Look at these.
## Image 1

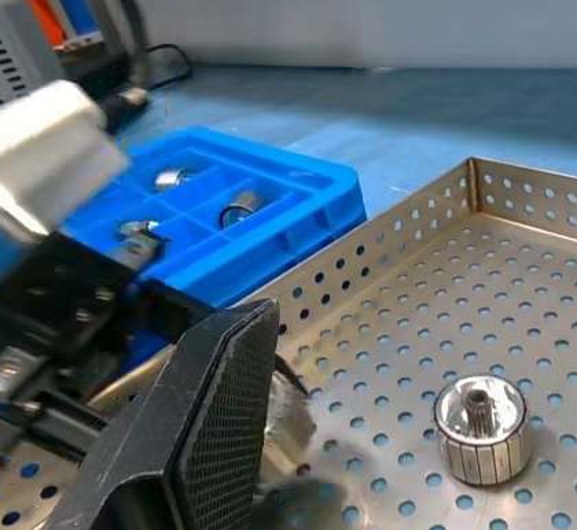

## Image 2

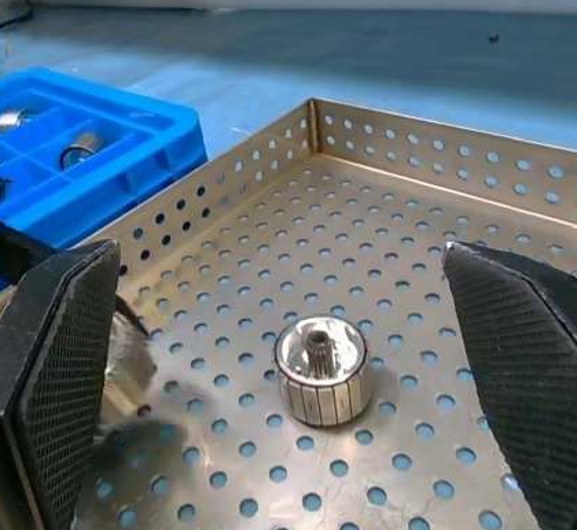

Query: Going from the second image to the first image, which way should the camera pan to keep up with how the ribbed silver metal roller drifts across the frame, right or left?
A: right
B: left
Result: A: right
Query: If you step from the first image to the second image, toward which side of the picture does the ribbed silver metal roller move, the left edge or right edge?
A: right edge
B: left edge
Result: B: left edge
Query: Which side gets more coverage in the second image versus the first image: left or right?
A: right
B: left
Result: A: right
